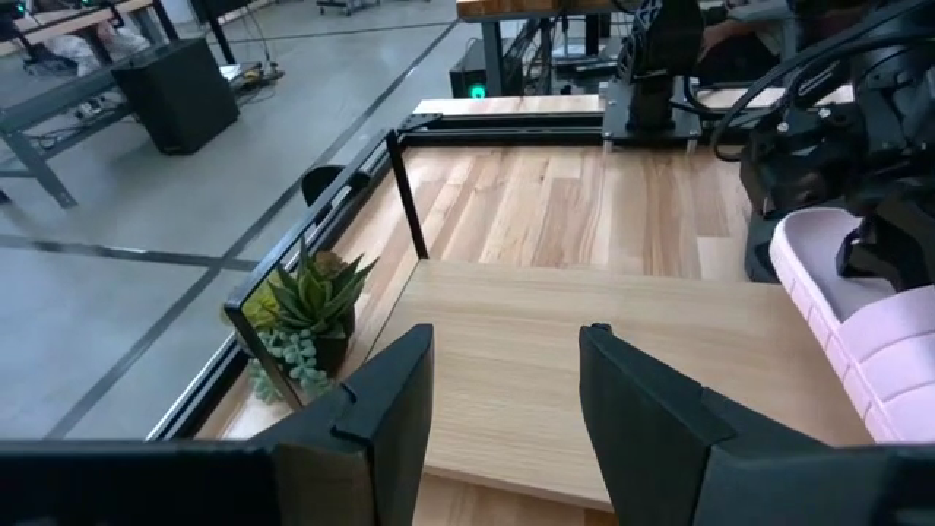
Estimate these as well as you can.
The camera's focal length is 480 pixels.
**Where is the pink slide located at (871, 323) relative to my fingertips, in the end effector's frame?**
It's 207 millimetres to the right, 60 millimetres down and 132 millimetres forward in the gripper's frame.

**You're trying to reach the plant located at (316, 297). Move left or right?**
Confirmed: left.

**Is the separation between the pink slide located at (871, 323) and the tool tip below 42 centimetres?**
Yes.

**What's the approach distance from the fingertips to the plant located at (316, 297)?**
Around 242 millimetres to go.

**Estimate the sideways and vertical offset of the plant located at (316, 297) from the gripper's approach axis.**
The alignment correction needed for the plant located at (316, 297) in the gripper's frame is 132 millimetres to the left and 93 millimetres down.

